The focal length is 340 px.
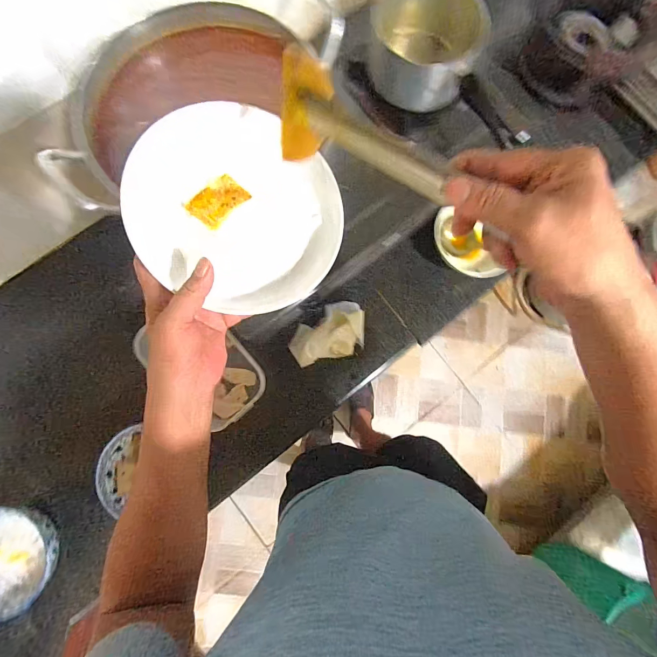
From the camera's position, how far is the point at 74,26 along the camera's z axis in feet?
1.565

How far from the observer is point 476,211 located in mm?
225

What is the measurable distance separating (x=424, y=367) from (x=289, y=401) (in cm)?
81.7

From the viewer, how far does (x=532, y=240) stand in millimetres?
207

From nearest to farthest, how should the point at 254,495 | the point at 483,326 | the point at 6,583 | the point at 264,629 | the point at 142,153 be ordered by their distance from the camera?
the point at 264,629 → the point at 142,153 → the point at 6,583 → the point at 254,495 → the point at 483,326

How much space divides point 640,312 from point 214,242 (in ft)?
1.124

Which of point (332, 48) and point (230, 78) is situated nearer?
point (332, 48)

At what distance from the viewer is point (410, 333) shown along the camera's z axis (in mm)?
734

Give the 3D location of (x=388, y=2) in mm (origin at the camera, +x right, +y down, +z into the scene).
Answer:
(95, -517, 550)

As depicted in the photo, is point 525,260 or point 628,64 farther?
point 628,64

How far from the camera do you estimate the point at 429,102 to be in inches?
24.82

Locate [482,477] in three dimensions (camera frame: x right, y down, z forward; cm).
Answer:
(60.4, 58.8, 132.4)

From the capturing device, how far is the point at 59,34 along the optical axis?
1.553 ft

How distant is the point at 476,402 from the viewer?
1.352 meters

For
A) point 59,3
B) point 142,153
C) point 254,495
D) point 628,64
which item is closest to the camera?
point 142,153

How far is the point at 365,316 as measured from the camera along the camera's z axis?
0.716 meters

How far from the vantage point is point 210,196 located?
334 mm

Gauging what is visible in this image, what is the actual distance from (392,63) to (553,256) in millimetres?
586

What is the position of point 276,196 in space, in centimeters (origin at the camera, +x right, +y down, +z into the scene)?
(-5.4, -13.6, 35.4)

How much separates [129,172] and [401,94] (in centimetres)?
54.9

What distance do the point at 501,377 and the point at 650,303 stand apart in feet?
4.309

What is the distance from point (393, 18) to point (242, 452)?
31.96 inches

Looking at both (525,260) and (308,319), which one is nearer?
(525,260)
